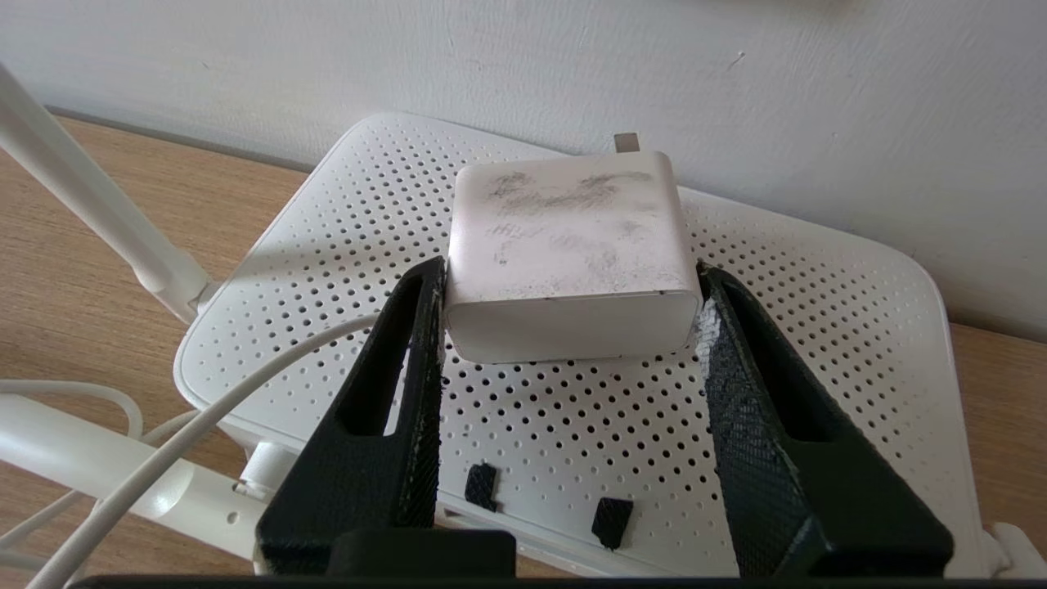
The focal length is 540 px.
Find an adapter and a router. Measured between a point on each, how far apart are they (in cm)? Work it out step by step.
Adapter: at (572, 246), depth ~ 13.0 cm
Router: at (572, 426), depth ~ 13.5 cm
Gap across the image ~ 4.5 cm
Depth gap = 13.5 - 13.0 = 0.5 cm
Distance = sqrt(gap across the image**2 + depth gap**2) = sqrt(4.5**2 + 0.5**2) = 4.5 cm
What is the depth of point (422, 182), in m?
0.180
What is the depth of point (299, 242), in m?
0.161
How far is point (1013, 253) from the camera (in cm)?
16.7
